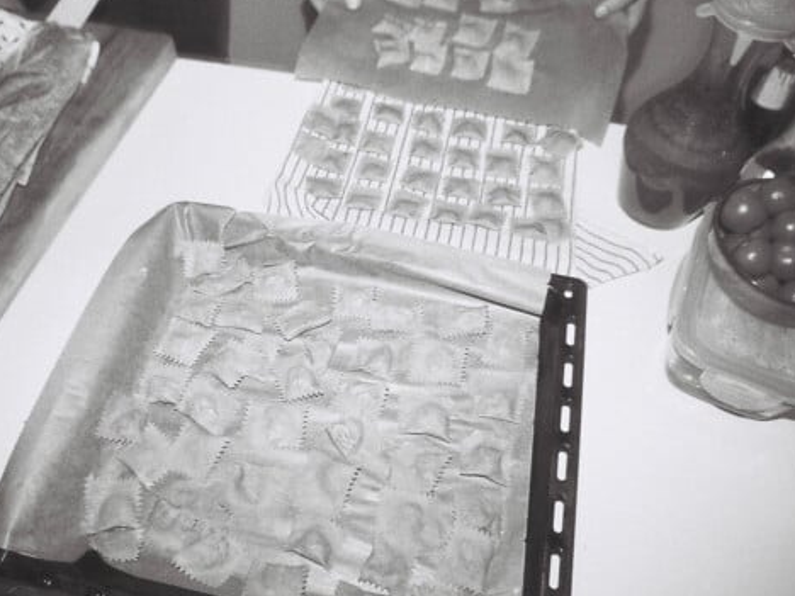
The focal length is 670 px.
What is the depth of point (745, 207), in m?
0.629
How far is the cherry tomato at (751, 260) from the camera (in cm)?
60.2
